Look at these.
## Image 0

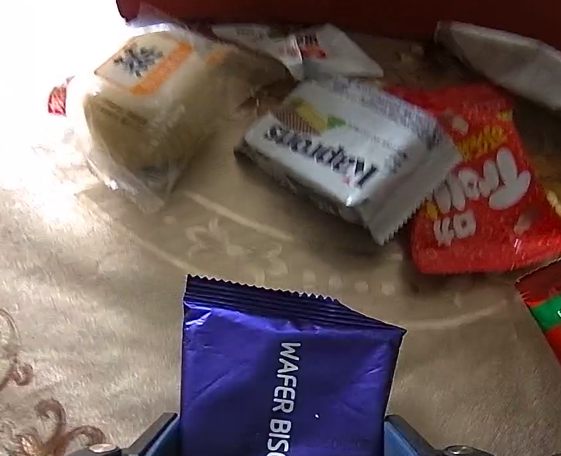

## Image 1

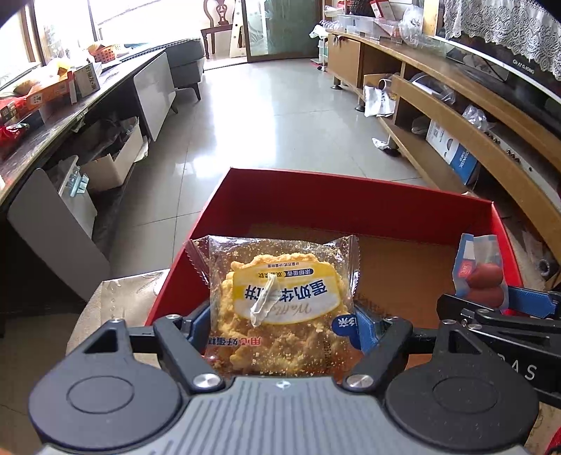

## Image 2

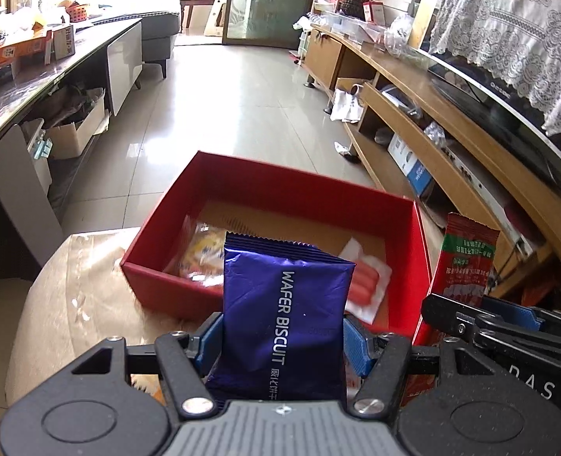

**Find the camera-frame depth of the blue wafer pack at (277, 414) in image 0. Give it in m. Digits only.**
0.135

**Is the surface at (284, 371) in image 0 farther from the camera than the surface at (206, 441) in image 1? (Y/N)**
Y

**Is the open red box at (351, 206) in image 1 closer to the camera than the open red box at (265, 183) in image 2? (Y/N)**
Y

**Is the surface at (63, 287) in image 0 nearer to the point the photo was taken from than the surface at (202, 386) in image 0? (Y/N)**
N

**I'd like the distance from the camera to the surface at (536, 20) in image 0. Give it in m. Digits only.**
0.240

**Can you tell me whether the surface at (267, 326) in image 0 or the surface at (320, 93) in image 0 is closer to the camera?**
surface at (267, 326) in image 0

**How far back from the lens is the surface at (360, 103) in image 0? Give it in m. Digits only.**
0.205

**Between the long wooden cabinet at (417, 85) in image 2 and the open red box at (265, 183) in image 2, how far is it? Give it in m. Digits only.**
0.590

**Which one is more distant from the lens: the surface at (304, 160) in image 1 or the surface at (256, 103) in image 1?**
surface at (256, 103) in image 1

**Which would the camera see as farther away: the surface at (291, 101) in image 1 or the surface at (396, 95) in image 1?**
surface at (291, 101) in image 1

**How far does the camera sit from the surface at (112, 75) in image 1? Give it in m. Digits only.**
0.614

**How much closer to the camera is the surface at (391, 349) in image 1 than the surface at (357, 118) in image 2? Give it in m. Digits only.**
0.886

